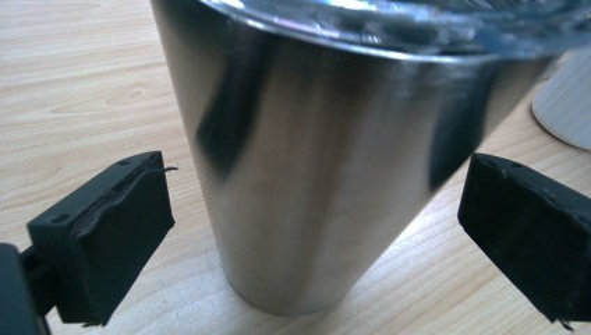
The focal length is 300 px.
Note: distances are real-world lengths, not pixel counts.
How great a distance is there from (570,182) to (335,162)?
11.21 inches

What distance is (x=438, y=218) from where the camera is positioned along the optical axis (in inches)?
8.43

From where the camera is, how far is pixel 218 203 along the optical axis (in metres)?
0.100

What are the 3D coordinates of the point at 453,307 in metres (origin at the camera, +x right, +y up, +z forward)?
(0.094, -0.083, 0.179)

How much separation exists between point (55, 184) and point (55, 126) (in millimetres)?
57

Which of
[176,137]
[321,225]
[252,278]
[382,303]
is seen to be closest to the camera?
[321,225]

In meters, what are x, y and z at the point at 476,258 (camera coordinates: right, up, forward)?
(0.119, -0.060, 0.198)

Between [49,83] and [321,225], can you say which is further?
[49,83]

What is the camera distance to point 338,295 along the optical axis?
0.154 meters

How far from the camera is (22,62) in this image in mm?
269

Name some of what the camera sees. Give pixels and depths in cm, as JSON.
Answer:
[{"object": "pale wooden counter", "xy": [84, 77], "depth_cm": 26.5}, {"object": "steel tumbler", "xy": [328, 173], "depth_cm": 6.8}]

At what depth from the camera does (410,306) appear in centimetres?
17.7

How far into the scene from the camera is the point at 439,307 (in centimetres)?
17.8

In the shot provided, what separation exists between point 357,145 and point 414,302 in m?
0.156

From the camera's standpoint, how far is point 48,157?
213 mm

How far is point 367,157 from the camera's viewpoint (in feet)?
0.208

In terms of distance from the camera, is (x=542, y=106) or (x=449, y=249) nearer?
(x=449, y=249)

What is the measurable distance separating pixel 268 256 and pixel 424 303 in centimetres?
12.1
